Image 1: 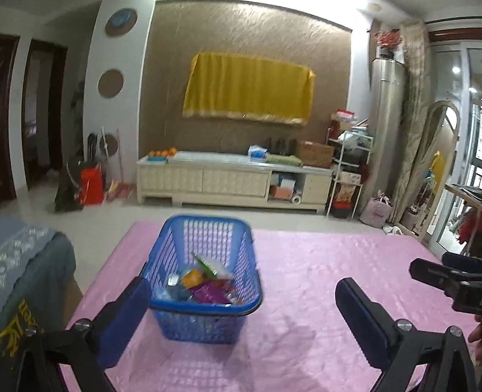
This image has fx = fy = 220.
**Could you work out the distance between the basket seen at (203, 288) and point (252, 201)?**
149 cm

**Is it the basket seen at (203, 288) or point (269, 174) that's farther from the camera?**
Point (269, 174)

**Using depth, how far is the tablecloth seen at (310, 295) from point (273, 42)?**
204 cm

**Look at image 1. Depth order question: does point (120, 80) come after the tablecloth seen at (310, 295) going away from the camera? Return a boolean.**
True

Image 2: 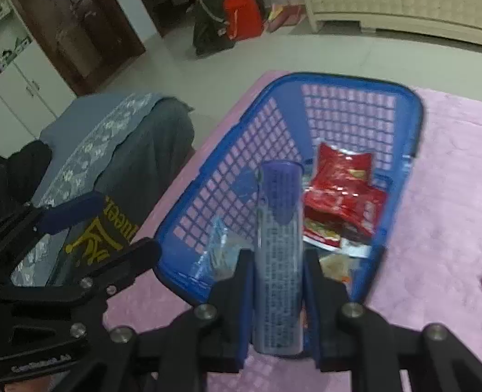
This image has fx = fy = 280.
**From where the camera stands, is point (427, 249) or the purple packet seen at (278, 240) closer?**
The purple packet seen at (278, 240)

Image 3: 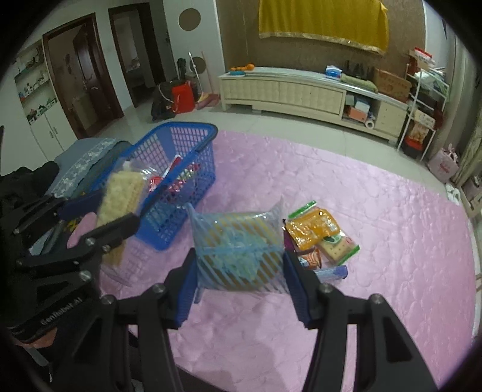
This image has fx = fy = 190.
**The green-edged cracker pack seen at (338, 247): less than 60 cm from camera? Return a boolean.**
True

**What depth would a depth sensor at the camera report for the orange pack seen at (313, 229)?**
29 cm

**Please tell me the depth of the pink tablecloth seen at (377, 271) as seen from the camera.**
24 cm

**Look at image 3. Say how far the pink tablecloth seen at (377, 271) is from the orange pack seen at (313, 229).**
14 cm

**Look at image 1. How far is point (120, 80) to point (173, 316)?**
209 cm

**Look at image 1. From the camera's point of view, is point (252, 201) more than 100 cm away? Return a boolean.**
True

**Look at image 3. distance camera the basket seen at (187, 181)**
30 cm

